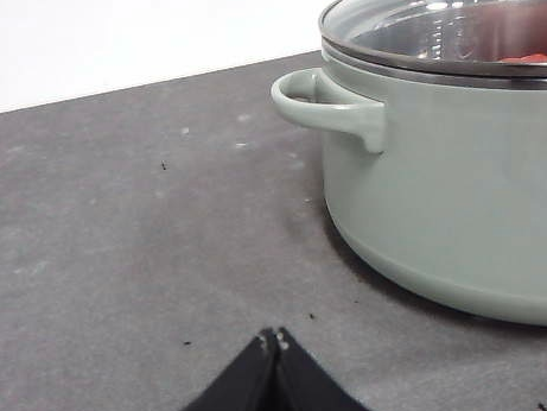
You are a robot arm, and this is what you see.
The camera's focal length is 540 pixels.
Find the depth of the spot at pixel (325, 141). (Unit: millimeters) No need to be exact.
312mm
Tell me how much more distant the spot at pixel (16, 95) is than the spot at pixel (501, 251). (Unit: millimeters) No need to be exact.
484mm
Does the camera see the spot at pixel (298, 193) at a greater distance than the spot at pixel (456, 215)? Yes or no?
Yes
Tell me how far it is between the spot at pixel (456, 215) and the spot at pixel (250, 171). (Unit: millimeters) No need to be exact.
262mm
Camera-wise, the spot at pixel (440, 188) or the spot at pixel (250, 171), which is closer?
The spot at pixel (440, 188)
Measure how far the spot at pixel (325, 141) and the spot at pixel (440, 188) are from each other. (Unit: millimeters) No need to be exact.
87mm
